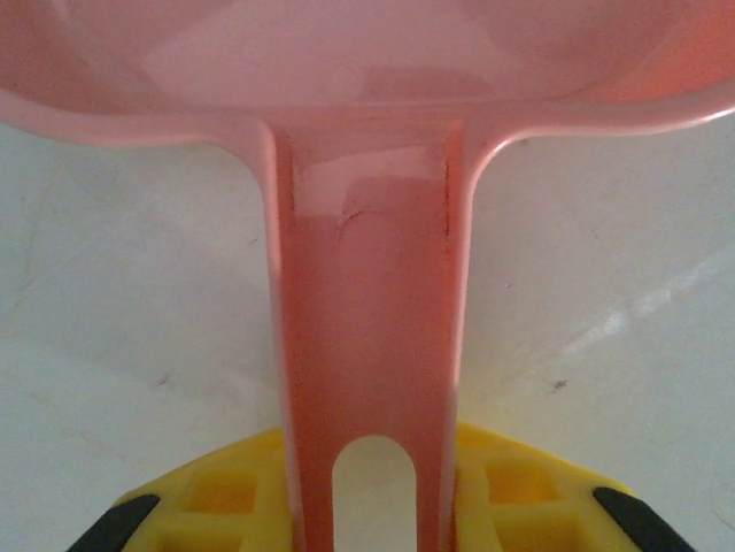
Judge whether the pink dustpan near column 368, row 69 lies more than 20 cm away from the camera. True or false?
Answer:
False
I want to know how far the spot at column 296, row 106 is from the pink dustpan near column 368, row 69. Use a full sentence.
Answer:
The distance separating the spot at column 296, row 106 and the pink dustpan near column 368, row 69 is roughly 1.5 cm.
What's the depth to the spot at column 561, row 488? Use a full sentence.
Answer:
The distance between the lens and the spot at column 561, row 488 is 7.0 cm.
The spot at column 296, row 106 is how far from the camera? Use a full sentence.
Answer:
In camera coordinates, the spot at column 296, row 106 has a depth of 8.8 cm.
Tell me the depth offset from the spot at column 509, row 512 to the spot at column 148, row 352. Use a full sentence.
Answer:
The distance from the camera to the spot at column 148, row 352 exceeds that to the spot at column 509, row 512 by 3.3 cm.
